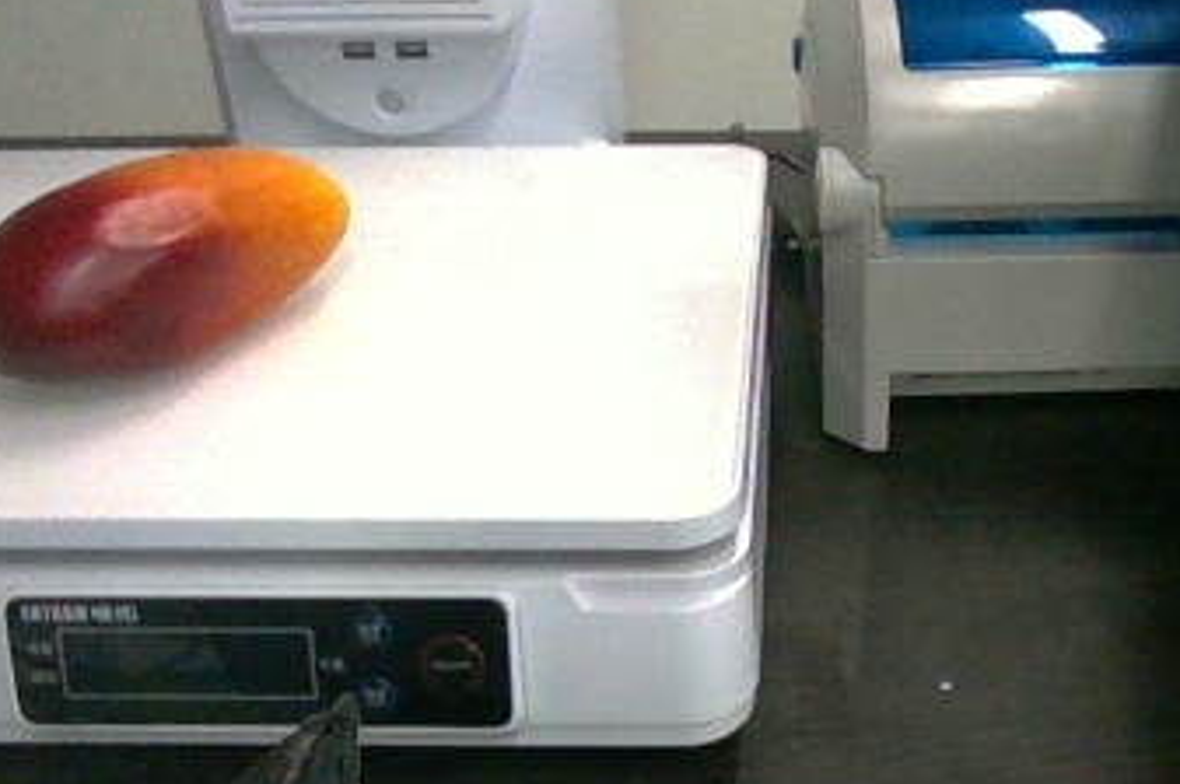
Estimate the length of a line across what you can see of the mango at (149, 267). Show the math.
Physical span ≈ 6.1 cm
Opposite edges: (128, 161), (169, 367)
Apparent span = sqrt((169 - 128)^2 + (367 - 161)^2) = 210 px
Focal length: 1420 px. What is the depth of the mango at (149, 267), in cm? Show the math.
Depth = focal length * physical span / apparent span = 1420 * 6.1 / 210 = 41.2 cm
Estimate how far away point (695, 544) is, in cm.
36.2
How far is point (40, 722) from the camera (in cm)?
37.4
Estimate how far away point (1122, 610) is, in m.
0.469
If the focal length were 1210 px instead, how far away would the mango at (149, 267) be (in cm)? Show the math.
Depth = focal length * physical span / apparent span = 1210 * 6.1 / 210 = 35.1 cm
